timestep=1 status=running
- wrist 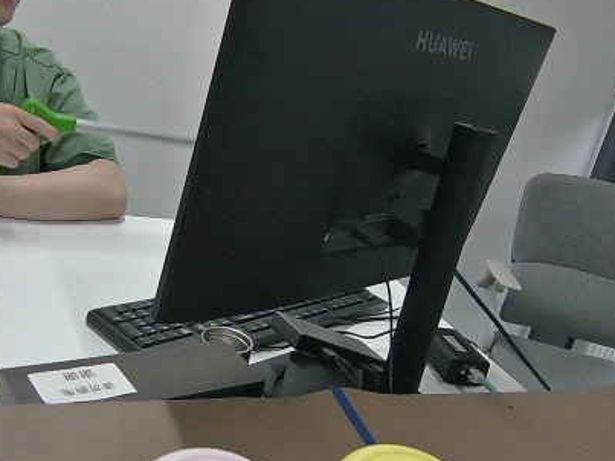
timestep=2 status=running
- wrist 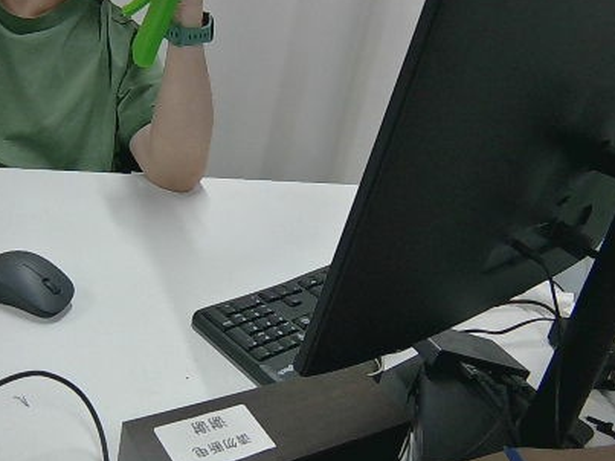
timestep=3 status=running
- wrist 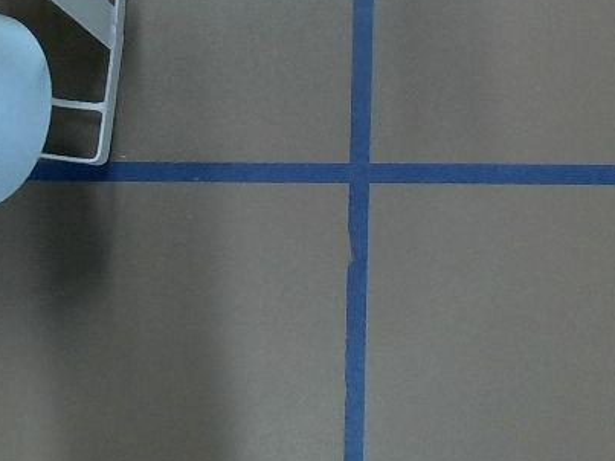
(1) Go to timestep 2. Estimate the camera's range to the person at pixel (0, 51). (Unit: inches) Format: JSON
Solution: {"estimate_in": 38.8}
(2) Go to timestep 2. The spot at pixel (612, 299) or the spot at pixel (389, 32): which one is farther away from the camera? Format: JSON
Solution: {"estimate": "spot at pixel (389, 32)"}
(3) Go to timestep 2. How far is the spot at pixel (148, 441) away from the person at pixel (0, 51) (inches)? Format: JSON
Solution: {"estimate_in": 28.1}
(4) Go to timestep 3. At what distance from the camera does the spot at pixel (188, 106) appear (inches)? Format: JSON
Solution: {"estimate_in": 13.8}
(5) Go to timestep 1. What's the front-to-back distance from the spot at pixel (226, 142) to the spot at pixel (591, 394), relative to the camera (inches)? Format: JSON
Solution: {"estimate_in": 7.5}
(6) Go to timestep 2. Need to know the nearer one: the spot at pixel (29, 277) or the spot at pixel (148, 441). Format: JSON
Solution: {"estimate": "spot at pixel (148, 441)"}
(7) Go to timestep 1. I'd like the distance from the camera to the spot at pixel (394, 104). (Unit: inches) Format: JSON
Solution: {"estimate_in": 26.0}
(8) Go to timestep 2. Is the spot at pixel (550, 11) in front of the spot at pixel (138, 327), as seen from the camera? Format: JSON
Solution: {"estimate": true}
